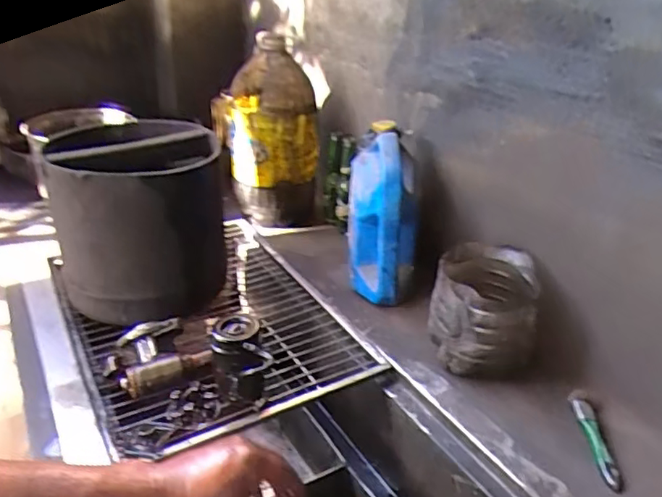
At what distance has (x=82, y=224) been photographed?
2.927 feet

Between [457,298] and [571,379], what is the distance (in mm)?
221

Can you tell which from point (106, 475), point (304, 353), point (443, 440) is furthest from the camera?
point (304, 353)

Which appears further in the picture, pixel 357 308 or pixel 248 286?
pixel 248 286

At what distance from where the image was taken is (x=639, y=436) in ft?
2.557

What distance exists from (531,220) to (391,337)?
0.297m

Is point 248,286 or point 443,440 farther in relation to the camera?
point 248,286

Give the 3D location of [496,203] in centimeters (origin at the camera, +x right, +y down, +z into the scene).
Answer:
(27.6, -7.5, 96.3)

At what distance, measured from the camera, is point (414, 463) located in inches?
33.68

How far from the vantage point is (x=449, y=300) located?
85.6cm

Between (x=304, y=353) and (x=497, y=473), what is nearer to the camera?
(x=497, y=473)

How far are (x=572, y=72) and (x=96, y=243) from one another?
2.420 ft

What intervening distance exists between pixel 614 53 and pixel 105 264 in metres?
0.780

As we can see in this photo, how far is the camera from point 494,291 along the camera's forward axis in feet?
3.166

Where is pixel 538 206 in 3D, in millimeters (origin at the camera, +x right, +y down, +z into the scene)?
(324, -66, 901)

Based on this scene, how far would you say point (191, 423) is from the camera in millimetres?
800

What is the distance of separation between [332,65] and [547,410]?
80.2 centimetres

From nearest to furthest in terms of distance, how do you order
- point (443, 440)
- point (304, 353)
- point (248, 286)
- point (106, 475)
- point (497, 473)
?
point (106, 475) < point (497, 473) < point (443, 440) < point (304, 353) < point (248, 286)

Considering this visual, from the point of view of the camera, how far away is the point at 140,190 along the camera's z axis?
895 mm

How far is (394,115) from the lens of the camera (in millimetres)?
1116

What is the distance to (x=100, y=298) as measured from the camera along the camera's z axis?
3.126 ft

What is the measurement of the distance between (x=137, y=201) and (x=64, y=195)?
0.115m

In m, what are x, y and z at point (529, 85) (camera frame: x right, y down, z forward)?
(0.283, -0.232, 0.825)
